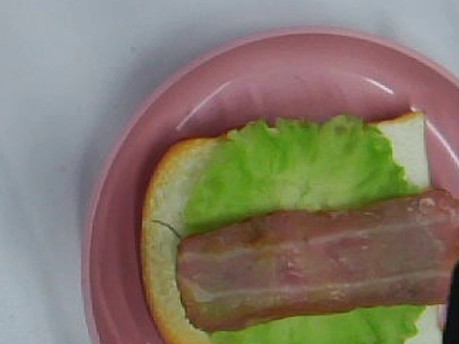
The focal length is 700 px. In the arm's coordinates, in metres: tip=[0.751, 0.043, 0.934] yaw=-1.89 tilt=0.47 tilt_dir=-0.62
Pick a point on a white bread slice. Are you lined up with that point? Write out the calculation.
White bread slice: pixel (184, 161)
Spot straight below the gripper: (113, 237)
Gap right in the image ≈ 0.029 m
Gap up in the image ≈ 0.033 m
Image right, in the arm's axes = (cos(yaw), sin(yaw)) = (cos(-1.89), sin(-1.89)) = (-0.314, -0.949)
Image up, in the arm's axes = (-sin(yaw), cos(yaw)) = (0.949, -0.314)
Move = gap right × image right + gap up × image up = 0.029 × (-0.314, -0.949) + 0.033 × (0.949, -0.314) = (0.022, -0.038) m
Goal = tip + move = (0.751, 0.043) + (0.022, -0.038) = (0.773, 0.005) m
Length of the move = √(0.022² + (-0.038)²) = 0.044 m
Lined up (within 0.02 m)? 0.044 ≥ 0.02, so no
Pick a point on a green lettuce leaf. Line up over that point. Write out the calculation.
Green lettuce leaf: pixel (294, 164)
Spot straight below the gripper: (113, 237)
Gap right in the image ≈ 0.078 m
Gap up in the image ≈ 0.032 m
Image right, in the arm's axes = (cos(yaw), sin(yaw)) = (cos(-1.89), sin(-1.89)) = (-0.314, -0.949)
Image up, in the arm's axes = (-sin(yaw), cos(yaw)) = (0.949, -0.314)
Move = gap right × image right + gap up × image up = 0.078 × (-0.314, -0.949) + 0.032 × (0.949, -0.314) = (0.006, -0.084) m
Goal = tip + move = (0.751, 0.043) + (0.006, -0.084) = (0.757, -0.041) m
Length of the move = √(0.006² + (-0.084)²) = 0.084 m
Lined up before moving (within 0.02 m)? 0.084 ≥ 0.02, so no
